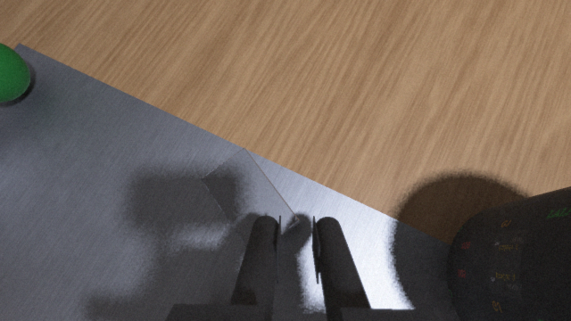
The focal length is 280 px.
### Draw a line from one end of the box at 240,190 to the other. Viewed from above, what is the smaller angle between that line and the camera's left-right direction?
53°.

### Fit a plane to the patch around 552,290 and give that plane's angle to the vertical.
1°.

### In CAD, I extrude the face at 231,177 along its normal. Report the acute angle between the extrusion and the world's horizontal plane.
90°.

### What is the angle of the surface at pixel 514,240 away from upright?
1°.

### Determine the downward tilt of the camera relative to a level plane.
72°.

